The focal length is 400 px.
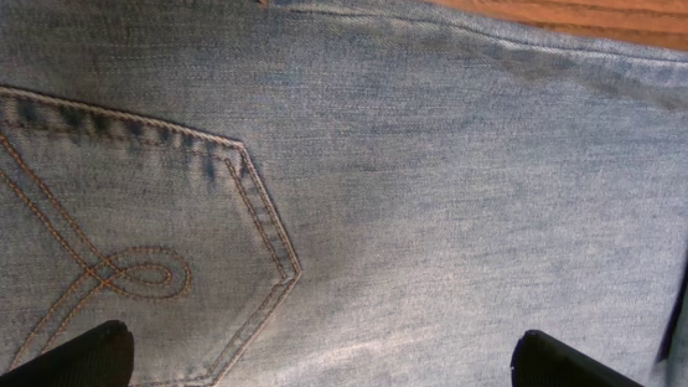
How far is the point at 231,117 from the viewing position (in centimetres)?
14.9

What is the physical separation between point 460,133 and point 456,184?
23 mm

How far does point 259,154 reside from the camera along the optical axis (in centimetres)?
15.6

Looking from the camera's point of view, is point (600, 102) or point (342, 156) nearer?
point (342, 156)

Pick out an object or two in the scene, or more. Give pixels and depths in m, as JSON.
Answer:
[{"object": "back pocket", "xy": [114, 237], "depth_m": 0.153}]

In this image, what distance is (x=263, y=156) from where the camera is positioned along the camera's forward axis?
0.157 meters

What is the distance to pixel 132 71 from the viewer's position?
0.443 ft

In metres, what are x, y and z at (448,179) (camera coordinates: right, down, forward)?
(0.046, -0.006, 0.182)

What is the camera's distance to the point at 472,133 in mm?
177

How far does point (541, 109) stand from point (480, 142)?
0.031 meters

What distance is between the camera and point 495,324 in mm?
221

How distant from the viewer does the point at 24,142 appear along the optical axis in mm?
134

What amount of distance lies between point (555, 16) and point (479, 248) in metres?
0.106

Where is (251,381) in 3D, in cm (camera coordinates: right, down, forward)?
(-4.6, 9.2, 19.3)

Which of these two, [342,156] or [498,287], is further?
[498,287]

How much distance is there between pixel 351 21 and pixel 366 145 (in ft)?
0.155

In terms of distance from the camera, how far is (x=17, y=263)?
0.482 ft

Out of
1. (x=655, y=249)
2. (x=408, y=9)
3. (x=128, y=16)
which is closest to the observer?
(x=128, y=16)
